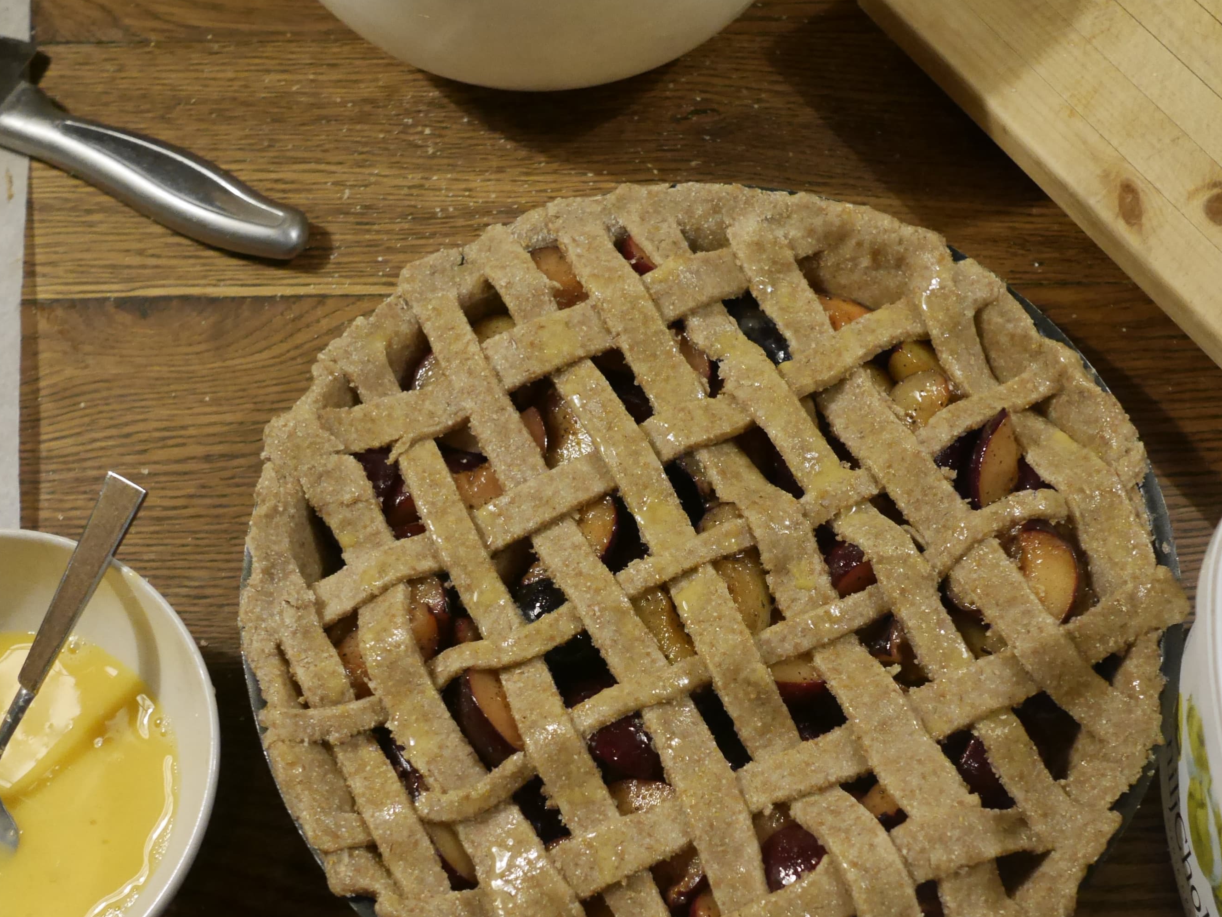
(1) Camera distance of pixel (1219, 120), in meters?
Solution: 0.602 meters
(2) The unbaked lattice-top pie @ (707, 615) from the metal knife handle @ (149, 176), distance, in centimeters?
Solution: 27.5 centimeters
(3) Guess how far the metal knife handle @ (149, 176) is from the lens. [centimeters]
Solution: 62.2 centimeters
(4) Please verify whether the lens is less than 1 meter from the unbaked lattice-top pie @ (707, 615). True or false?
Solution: true
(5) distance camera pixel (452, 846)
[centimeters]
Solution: 49.3 centimeters
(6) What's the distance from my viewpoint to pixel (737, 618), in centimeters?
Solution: 49.9 centimeters
